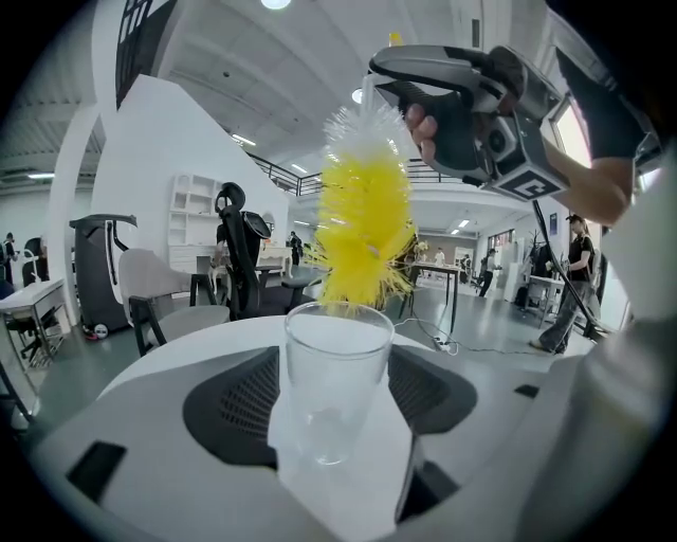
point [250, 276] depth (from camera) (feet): 2.5
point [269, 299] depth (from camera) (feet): 3.4
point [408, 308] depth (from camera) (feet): 7.6
